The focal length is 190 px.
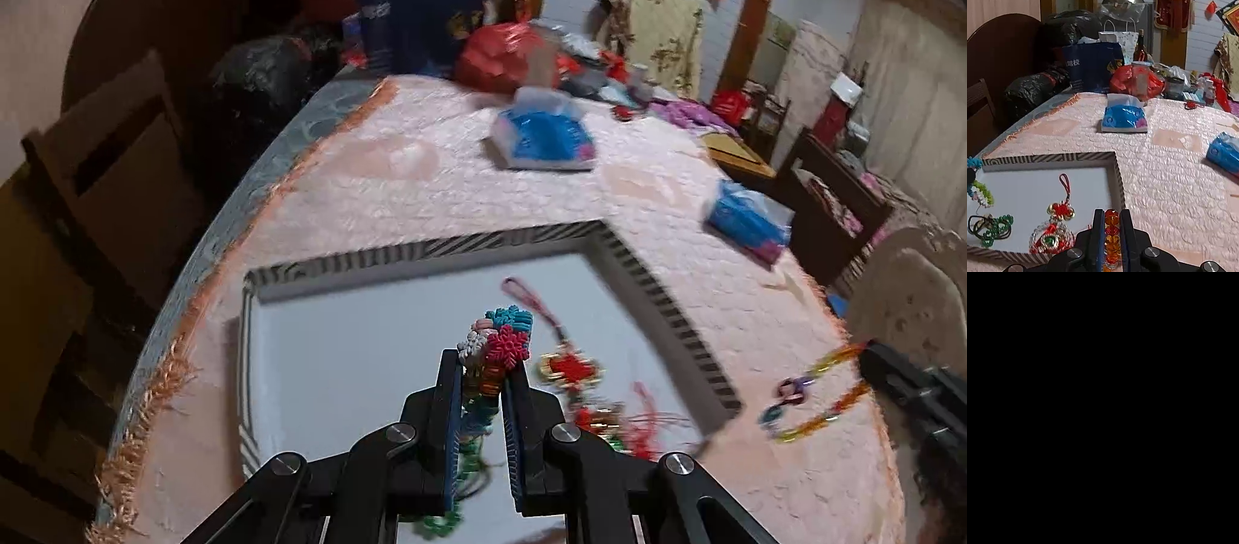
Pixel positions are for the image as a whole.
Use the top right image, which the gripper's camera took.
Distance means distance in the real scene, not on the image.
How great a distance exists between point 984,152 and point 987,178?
0.515ft

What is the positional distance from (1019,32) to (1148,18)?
4.050 feet

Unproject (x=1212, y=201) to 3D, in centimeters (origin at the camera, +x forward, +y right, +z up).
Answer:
(30.5, 21.1, -11.7)

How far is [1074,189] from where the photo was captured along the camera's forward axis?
1.138 ft

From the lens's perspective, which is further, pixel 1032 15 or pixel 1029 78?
pixel 1032 15

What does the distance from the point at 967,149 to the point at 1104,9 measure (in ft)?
5.808

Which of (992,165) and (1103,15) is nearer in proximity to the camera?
(992,165)

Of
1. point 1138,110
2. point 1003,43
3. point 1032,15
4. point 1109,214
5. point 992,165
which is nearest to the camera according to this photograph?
point 1109,214

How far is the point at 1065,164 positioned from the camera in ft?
1.313

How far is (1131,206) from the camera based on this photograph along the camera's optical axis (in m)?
0.308

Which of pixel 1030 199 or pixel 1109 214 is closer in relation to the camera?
pixel 1109 214

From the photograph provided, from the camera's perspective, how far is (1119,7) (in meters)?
1.628

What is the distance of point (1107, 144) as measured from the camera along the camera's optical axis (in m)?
0.492

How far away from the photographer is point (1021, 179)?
0.374 m

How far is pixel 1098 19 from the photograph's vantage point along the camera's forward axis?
53.20 inches

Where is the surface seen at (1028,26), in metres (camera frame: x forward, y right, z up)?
(1.240, -0.576, 0.889)

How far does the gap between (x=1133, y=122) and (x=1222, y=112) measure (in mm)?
466

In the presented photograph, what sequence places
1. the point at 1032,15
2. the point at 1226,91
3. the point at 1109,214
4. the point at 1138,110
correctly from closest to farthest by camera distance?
the point at 1109,214 < the point at 1138,110 < the point at 1032,15 < the point at 1226,91

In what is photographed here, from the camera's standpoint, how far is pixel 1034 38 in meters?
1.327

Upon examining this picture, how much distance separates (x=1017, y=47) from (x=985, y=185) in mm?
1177

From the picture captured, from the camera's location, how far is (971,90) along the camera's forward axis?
0.770m

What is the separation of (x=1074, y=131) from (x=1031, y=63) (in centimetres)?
108.5

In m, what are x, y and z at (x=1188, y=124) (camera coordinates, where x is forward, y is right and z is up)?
(0.605, 0.288, 0.048)
